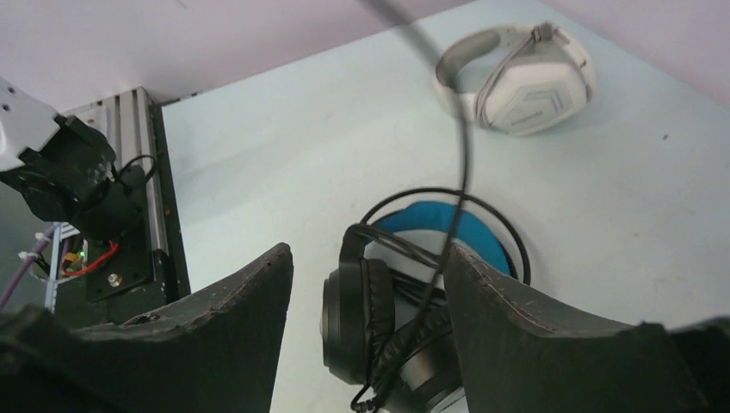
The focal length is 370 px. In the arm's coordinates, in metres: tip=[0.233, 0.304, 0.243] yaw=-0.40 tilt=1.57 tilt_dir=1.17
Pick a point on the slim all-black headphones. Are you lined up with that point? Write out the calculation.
Slim all-black headphones: at (363, 343)
Going straight down, the gripper lands at: (387, 357)
Error right in the picture ≈ -0.017 m
Error up in the picture ≈ 0.010 m
Picture right, in the arm's axes = (cos(yaw), sin(yaw)) = (cos(-0.40), sin(-0.40)) = (0.921, -0.389)
Picture up, in the arm's axes = (-sin(yaw), cos(yaw)) = (0.389, 0.921)
Move = error right × picture right + error up × picture up = -0.017 × (0.921, -0.389) + 0.010 × (0.389, 0.921) = (-0.012, 0.016) m
New position = tip + move = (0.233, 0.304) + (-0.012, 0.016) = (0.221, 0.320) m
Distance to move = √((-0.012)² + 0.016²) = 0.02000 m
Lined up (within 0.02 m)? 0.02000 ≥ 0.02, so no
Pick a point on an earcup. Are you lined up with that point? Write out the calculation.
Earcup: at (381, 326)
Going straight down, the gripper lands at: (387, 357)
Error right in the picture ≈ -0.003 m
Error up in the picture ≈ 0.020 m
Picture right, in the arm's axes = (cos(yaw), sin(yaw)) = (cos(-0.40), sin(-0.40)) = (0.921, -0.389)
Picture up, in the arm's axes = (-sin(yaw), cos(yaw)) = (0.389, 0.921)
Move = error right × picture right + error up × picture up = -0.003 × (0.921, -0.389) + 0.020 × (0.389, 0.921) = (0.005, 0.020) m
New position = tip + move = (0.233, 0.304) + (0.005, 0.020) = (0.238, 0.324) m
Distance to move = √(0.005² + 0.020²) = 0.021 m
Lined up (within 0.02 m)? 0.021 ≥ 0.02, so no
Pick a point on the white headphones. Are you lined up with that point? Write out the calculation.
White headphones: at (538, 88)
Going straight down, the gripper lands at: (387, 357)
Error right in the picture ≈ 0.181 m
Error up in the picture ≈ 0.285 m
Picture right, in the arm's axes = (cos(yaw), sin(yaw)) = (cos(-0.40), sin(-0.40)) = (0.921, -0.389)
Picture up, in the arm's axes = (-sin(yaw), cos(yaw)) = (0.389, 0.921)
Move = error right × picture right + error up × picture up = 0.181 × (0.921, -0.389) + 0.285 × (0.389, 0.921) = (0.278, 0.192) m
New position = tip + move = (0.233, 0.304) + (0.278, 0.192) = (0.511, 0.496) m
Distance to move = √(0.278² + 0.192²) = 0.338 m
Lined up (within 0.02 m)? 0.338 ≥ 0.02, so no
